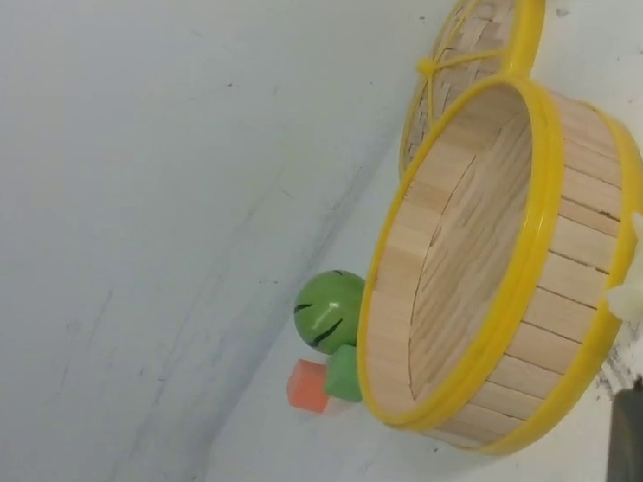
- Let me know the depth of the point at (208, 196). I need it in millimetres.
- around 908 mm
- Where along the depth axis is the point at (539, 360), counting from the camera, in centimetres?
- around 38.2 cm
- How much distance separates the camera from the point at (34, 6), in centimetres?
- around 77.7 cm
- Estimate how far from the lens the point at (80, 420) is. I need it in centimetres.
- around 112.9 cm
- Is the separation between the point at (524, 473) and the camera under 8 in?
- no
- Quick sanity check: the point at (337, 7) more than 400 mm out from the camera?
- yes
